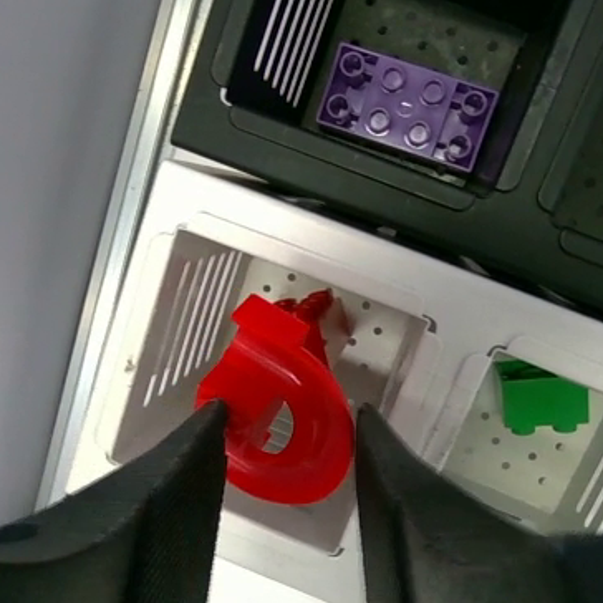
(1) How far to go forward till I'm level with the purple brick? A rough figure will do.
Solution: 15 cm.
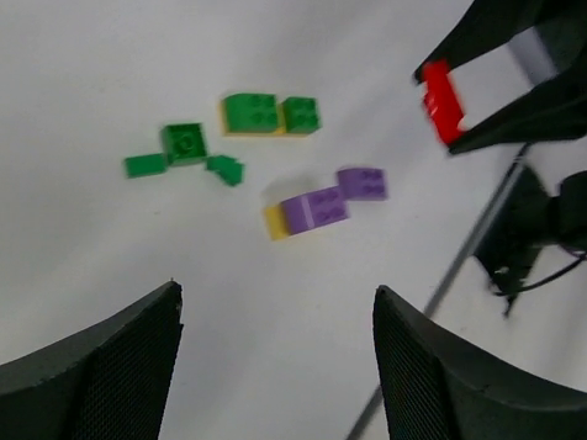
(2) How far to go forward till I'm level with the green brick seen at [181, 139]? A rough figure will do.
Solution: 24 cm.
